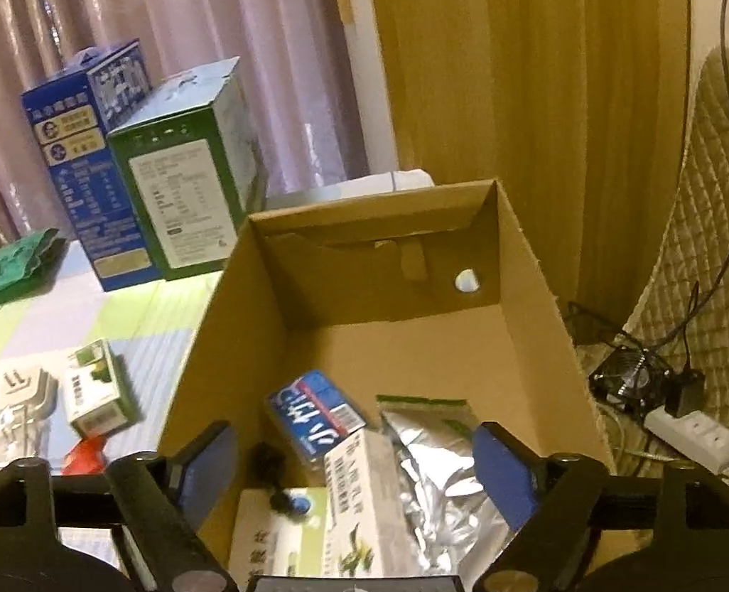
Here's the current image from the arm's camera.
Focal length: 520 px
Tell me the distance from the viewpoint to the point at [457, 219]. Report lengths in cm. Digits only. 43.4
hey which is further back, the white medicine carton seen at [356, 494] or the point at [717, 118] point at [717, 118]
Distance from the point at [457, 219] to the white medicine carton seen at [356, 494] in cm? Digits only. 23.9
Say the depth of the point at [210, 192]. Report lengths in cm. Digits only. 56.6
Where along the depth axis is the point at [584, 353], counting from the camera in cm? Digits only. 86.9
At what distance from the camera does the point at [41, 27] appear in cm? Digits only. 119.4
